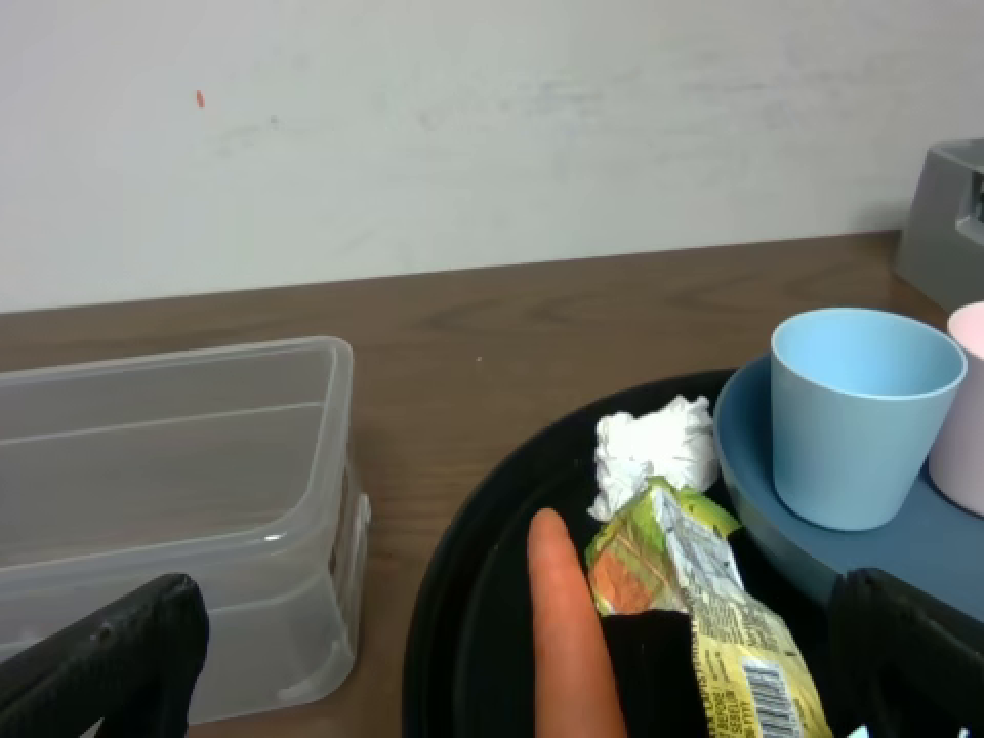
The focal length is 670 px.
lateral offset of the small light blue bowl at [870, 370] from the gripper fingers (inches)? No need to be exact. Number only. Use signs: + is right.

+6

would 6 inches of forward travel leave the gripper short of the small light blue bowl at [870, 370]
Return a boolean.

true

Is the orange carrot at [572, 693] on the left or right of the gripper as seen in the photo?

right

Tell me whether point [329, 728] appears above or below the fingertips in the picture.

below

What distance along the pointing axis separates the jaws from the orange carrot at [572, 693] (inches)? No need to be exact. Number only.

3

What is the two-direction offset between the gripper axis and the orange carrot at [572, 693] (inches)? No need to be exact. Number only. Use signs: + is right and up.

[+1, -5]

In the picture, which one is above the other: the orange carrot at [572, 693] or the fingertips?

the fingertips

